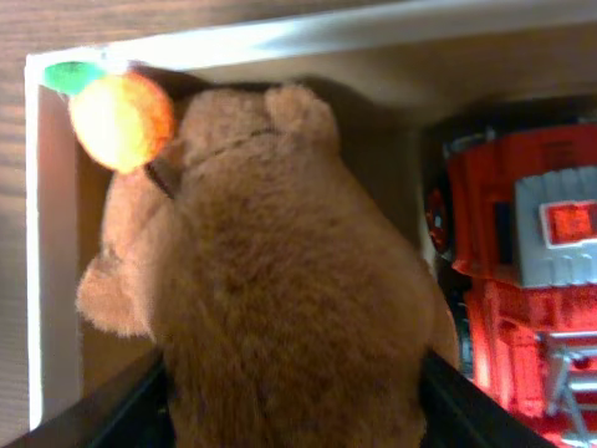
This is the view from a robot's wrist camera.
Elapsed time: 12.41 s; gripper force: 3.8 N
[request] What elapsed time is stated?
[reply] 12.41 s
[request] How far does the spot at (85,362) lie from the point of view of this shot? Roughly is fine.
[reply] 10 centimetres.
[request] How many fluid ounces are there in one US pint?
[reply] There are 16 US fluid ounces in one US pint.
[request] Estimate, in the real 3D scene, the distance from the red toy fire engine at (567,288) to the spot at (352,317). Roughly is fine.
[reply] 6 centimetres.
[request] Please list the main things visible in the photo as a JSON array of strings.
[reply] ["brown plush toy", "red and grey toy vehicle", "small orange object with a green part", "box with pale edges", "dark gripper fingers", "wooden surface"]
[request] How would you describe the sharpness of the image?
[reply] Soft and somewhat blurry
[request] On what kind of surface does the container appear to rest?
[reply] The container appears to rest on a brown, wood-like surface.
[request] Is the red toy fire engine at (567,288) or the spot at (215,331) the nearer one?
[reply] The spot at (215,331).
